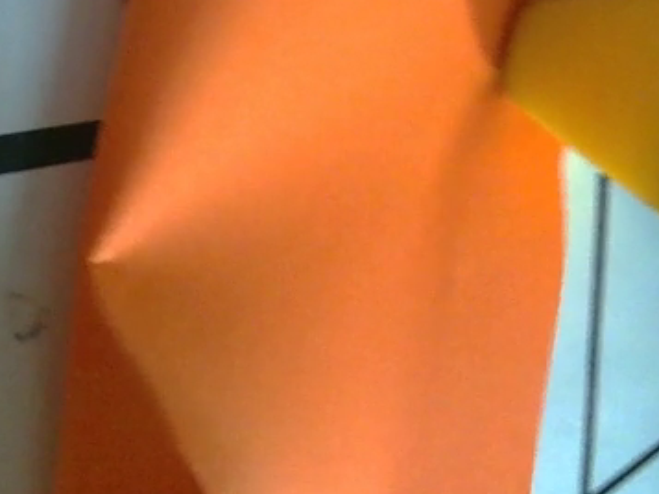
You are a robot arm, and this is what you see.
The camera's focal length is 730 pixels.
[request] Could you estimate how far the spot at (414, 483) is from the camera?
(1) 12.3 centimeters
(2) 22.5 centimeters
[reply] (1)
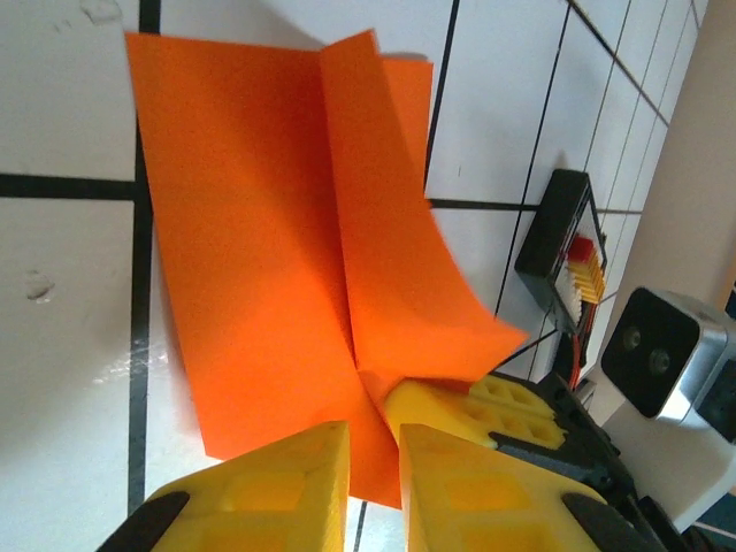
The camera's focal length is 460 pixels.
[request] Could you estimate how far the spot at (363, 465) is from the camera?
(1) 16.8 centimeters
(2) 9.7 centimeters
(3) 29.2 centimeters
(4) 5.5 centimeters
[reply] (1)
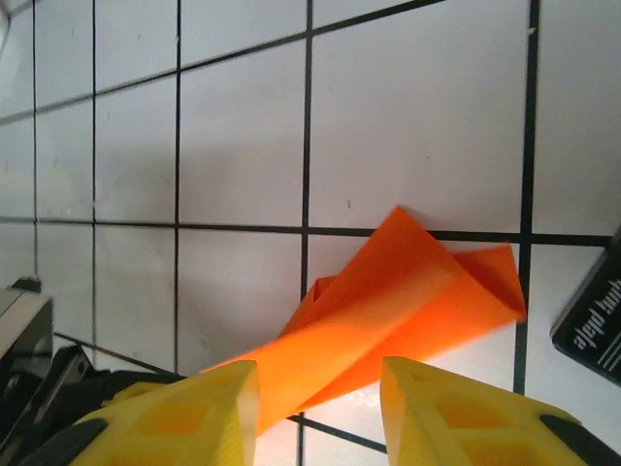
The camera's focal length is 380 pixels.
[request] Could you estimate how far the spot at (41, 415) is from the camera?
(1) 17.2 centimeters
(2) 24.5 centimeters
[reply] (1)
